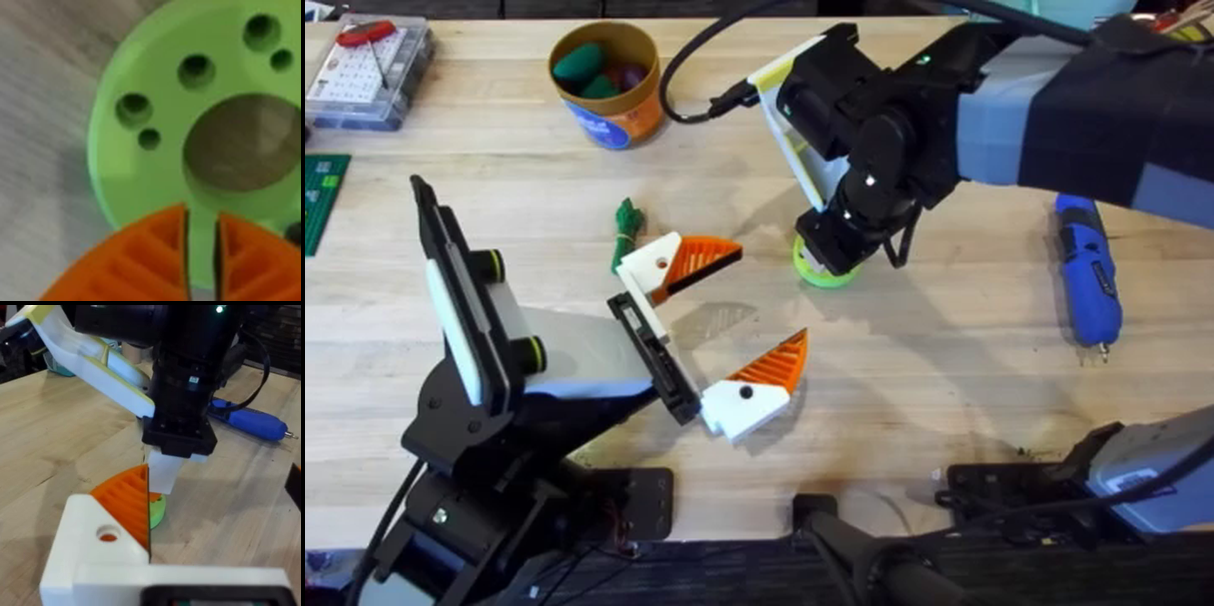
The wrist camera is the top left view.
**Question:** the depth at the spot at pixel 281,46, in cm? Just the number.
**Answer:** 19.3

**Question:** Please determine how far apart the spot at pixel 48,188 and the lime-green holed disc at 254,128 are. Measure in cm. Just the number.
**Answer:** 6.5

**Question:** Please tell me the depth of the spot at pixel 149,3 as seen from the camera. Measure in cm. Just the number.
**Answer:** 20.8

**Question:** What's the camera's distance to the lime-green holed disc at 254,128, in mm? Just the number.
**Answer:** 221

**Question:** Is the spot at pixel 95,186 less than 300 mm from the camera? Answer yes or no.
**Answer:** yes

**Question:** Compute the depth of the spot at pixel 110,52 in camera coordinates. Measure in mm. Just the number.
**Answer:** 213

